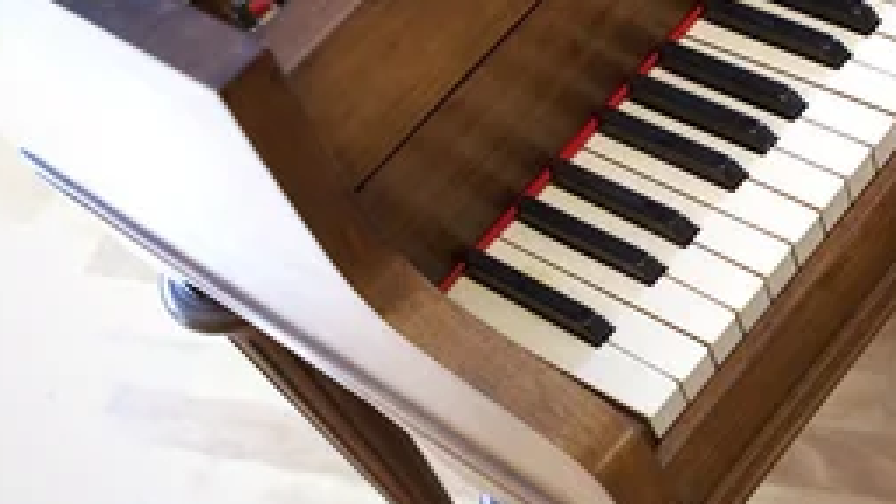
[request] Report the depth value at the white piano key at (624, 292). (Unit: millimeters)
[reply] 1152
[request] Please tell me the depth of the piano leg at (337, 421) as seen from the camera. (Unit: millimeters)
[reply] 1581
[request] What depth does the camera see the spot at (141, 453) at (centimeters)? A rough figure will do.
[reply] 198
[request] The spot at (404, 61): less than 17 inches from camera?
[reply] No
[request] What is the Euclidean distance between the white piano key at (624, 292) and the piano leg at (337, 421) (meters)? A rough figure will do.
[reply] 0.49
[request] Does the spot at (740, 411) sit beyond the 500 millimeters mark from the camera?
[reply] Yes
